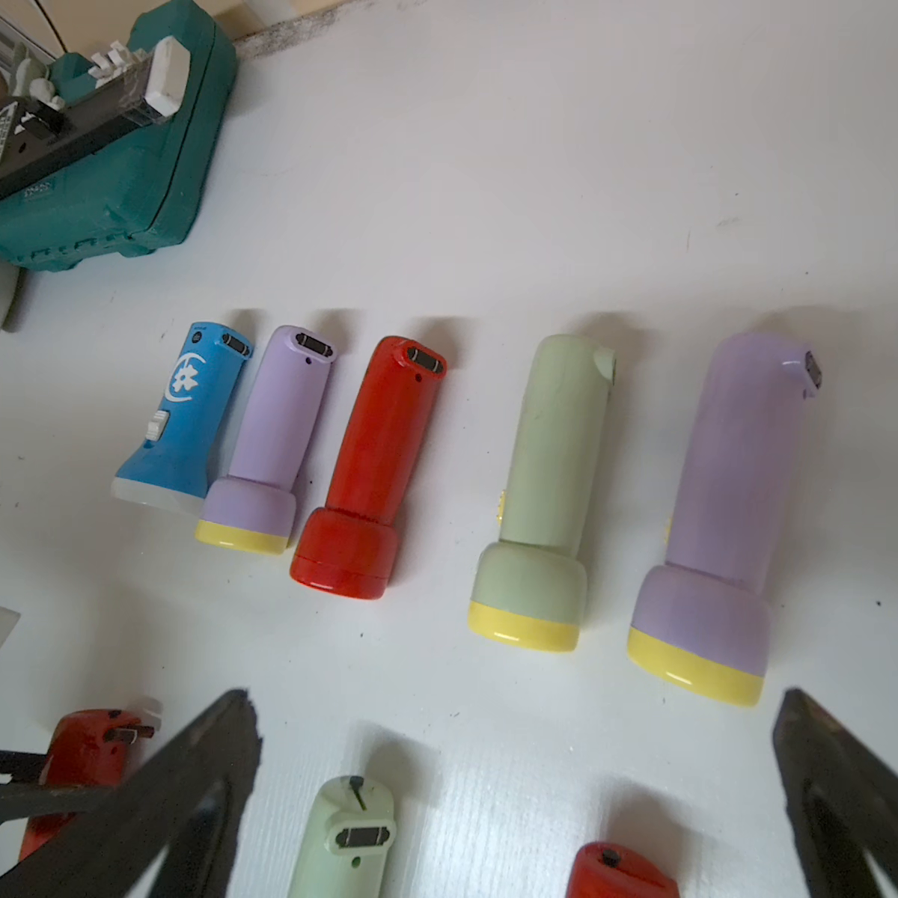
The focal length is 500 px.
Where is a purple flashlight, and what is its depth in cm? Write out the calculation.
Position in the image: (700, 615)
Edge pixels: (689, 689), (764, 333)
Size in pixels = √((764 − 689)² + (689 − 333)²) = 364 px
True size ≈ 12.2 cm
Depth = focal length × true size / size in pixels = 500 × 12.2 / 364 = 16.8 cm
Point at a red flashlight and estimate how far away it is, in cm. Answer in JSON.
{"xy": [346, 553], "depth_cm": 23.6}
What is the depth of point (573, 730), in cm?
20.8
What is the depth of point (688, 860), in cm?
18.3
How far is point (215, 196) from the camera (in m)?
0.41
